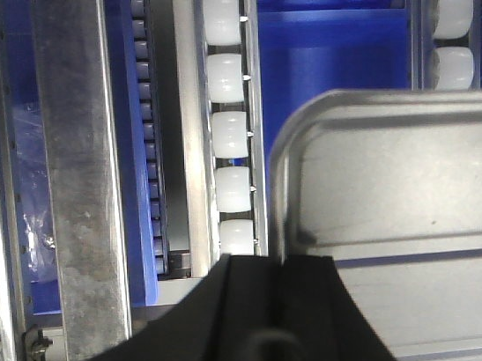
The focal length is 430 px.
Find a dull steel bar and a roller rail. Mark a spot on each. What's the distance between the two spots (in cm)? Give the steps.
Dull steel bar: at (84, 176), depth ≈ 24.8 cm
Roller rail: at (232, 141), depth ≈ 27.3 cm
Gap across the image ≈ 8.5 cm
Depth gap = 27.3 − 24.8 = 2.5 cm
Straight-line distance = √(gap across the image² + depth gap²) = √(8.5² + 2.5²) = 8.9 cm
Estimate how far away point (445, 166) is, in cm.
12.4
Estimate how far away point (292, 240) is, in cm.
12.0
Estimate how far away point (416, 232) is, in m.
0.128
